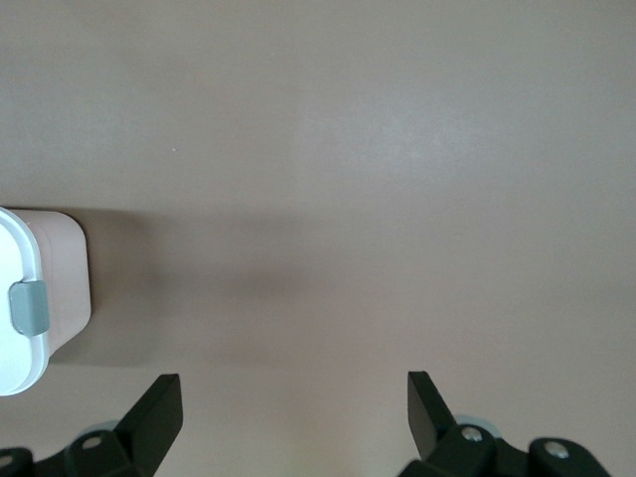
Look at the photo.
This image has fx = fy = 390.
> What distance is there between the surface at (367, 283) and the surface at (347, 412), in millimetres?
It's about 219 mm.
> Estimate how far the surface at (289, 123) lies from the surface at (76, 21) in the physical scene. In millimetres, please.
~326 mm
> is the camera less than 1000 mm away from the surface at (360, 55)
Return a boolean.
True
